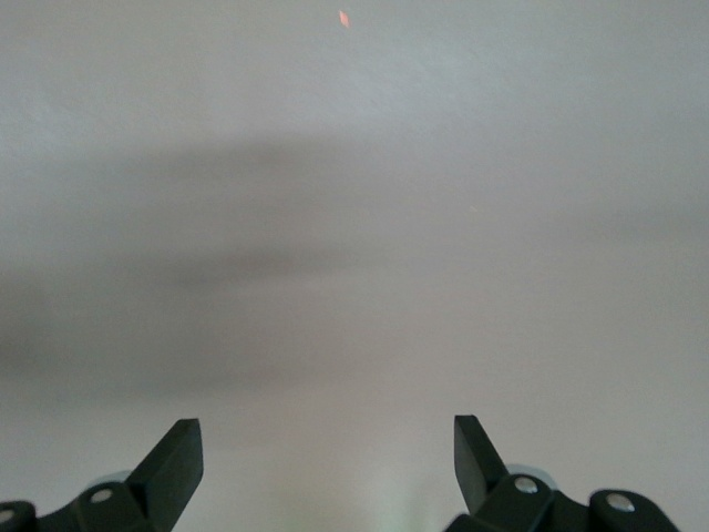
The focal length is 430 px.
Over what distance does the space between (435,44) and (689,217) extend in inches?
13.49

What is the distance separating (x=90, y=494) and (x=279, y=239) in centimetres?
37.0

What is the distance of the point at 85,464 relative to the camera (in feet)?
1.79

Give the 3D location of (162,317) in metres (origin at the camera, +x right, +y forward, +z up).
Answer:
(-0.221, 0.485, -0.057)

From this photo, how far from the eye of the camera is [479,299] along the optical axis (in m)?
0.50

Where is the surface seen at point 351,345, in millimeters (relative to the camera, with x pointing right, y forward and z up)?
(-7, 508, -92)

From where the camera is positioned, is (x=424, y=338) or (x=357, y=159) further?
(x=424, y=338)

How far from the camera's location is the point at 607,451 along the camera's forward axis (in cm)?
58.1

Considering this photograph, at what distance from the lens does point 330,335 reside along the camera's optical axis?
503 millimetres

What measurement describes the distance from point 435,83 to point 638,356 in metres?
0.42

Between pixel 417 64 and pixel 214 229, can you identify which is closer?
pixel 417 64

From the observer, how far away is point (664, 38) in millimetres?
413

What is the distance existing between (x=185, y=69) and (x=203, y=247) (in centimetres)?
17.6

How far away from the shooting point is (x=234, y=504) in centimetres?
57.9

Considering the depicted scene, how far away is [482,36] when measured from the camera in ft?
1.33

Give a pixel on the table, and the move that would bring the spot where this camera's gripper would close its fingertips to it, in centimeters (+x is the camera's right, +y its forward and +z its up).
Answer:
(328, 449), offset (-2.7, 39.3, -17.7)

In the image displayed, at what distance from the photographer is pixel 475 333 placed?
1.676 feet

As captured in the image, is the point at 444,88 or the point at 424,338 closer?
the point at 444,88
